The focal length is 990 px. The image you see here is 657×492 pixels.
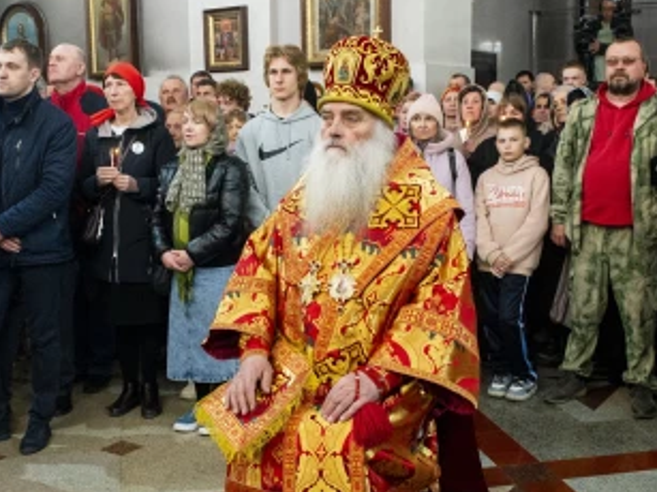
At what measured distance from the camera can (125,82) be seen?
501cm

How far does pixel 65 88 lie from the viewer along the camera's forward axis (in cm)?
592

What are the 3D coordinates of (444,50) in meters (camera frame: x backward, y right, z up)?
(-8.65, 1.00, 1.69)

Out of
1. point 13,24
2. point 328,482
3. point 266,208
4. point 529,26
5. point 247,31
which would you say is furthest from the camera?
point 529,26

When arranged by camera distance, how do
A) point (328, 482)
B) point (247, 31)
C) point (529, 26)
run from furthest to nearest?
point (529, 26)
point (247, 31)
point (328, 482)

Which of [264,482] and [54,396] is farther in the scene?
[54,396]

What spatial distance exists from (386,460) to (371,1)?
654 cm

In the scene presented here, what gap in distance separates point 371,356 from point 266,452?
1.29 feet

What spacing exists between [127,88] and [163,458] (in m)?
1.86

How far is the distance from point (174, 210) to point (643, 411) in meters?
2.57

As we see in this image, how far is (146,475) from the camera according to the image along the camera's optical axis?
430 cm

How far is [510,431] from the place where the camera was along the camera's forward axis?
487 cm

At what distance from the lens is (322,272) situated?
2.84 metres

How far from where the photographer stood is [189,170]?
4761 mm

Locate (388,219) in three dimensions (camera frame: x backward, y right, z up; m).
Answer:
(-2.84, 0.17, 0.08)

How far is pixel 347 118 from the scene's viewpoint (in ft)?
9.43

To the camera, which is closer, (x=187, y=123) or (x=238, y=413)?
(x=238, y=413)

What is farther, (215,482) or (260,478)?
(215,482)

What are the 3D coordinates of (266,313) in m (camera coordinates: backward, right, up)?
(-2.87, -0.18, -0.20)

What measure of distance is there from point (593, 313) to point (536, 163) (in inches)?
34.5

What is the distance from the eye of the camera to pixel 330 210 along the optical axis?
2817 mm

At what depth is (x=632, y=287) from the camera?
16.7ft

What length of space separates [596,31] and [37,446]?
6.27m
